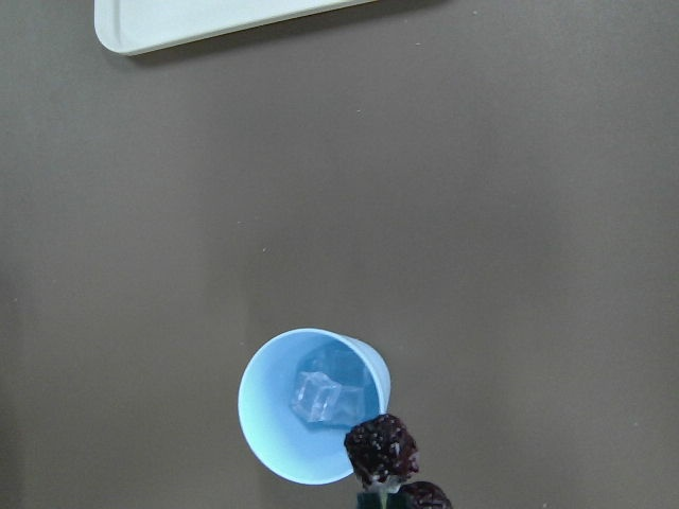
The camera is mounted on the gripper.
Distance of point (249, 323) from the lens? Roughly is fine. -> Its depth is about 0.35 m.
What's the depth to point (96, 107)? Roughly is fine. -> 0.40 m.
How far is point (650, 203) from where the picture was taken? Roughly is fine. -> Close to 0.29 m.
Estimate how far from the lens point (329, 197) is. Roughly is fine. -> That's 0.34 m.
How much distance separates the camera from point (88, 345)? Roughly is fine. -> Estimated at 0.38 m.
